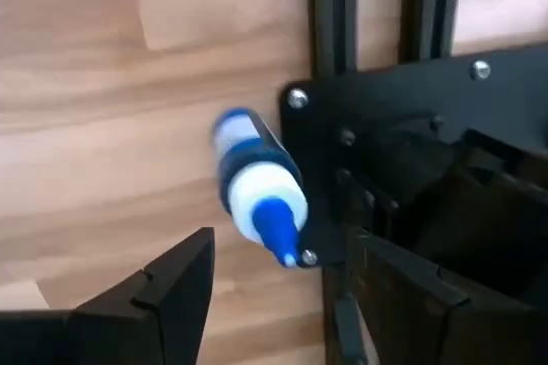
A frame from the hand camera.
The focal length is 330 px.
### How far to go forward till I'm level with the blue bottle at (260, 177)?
0.02 m

